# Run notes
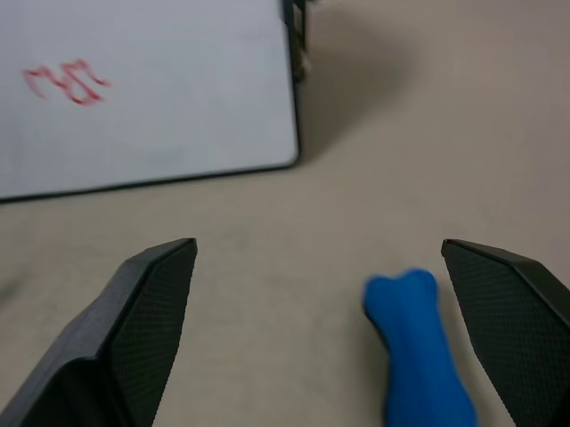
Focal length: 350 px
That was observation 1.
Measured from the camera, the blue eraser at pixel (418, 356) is 6 in away.
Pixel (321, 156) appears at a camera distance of 10 in.
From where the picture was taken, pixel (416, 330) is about 6 in away.
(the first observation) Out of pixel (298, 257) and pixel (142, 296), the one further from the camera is pixel (298, 257).
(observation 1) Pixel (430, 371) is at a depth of 5 in.
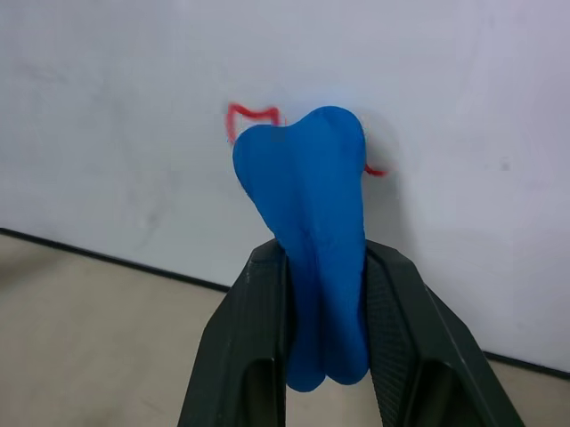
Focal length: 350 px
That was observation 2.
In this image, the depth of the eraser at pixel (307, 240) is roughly 3 in.
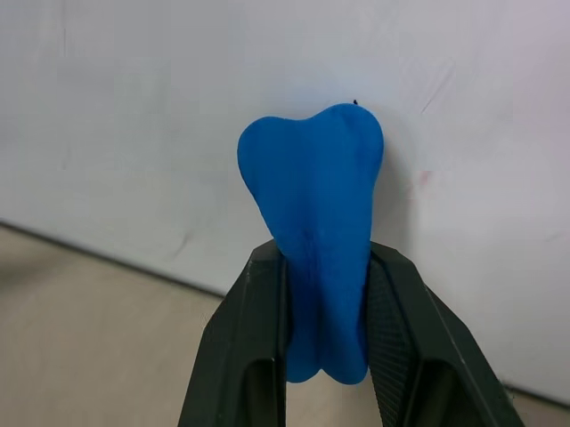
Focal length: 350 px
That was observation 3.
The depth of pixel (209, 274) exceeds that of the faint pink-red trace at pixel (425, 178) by 2 in.
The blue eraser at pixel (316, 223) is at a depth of 3 in.
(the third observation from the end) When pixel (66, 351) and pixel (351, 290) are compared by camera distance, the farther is pixel (351, 290).
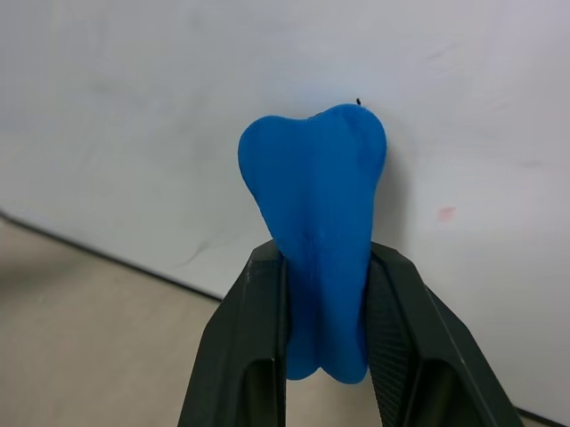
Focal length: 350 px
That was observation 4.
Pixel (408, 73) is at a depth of 3 in.
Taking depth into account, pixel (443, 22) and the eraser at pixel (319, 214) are 2 in apart.
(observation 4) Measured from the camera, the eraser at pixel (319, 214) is 3 in away.
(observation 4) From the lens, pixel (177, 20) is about 4 in away.
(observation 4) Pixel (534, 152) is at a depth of 4 in.
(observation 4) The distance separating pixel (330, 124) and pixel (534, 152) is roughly 2 in.
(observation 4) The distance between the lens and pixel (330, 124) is 3 in.
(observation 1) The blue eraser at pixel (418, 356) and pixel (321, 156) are 6 in apart.
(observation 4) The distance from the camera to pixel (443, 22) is 3 in.
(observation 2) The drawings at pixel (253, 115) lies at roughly 4 in from the camera.
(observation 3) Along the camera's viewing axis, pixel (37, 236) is 6 in out.
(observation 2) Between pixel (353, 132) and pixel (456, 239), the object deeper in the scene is pixel (456, 239).
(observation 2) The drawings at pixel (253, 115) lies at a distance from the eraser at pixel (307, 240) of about 2 in.
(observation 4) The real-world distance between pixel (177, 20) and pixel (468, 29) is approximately 3 in.
